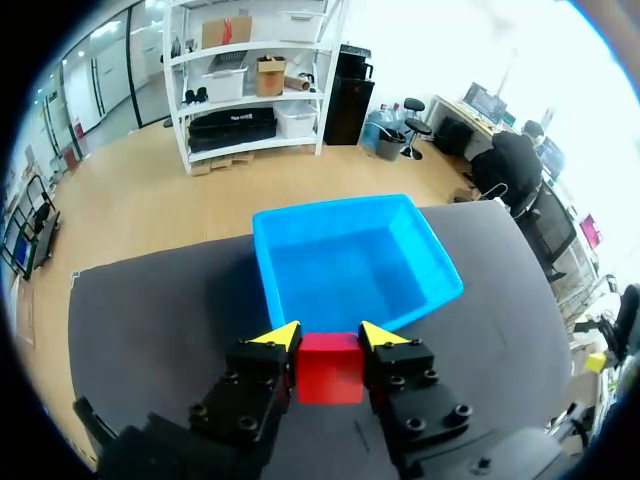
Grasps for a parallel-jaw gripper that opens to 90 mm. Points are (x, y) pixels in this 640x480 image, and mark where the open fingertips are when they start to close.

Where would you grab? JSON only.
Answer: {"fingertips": [[389, 305], [408, 340]]}

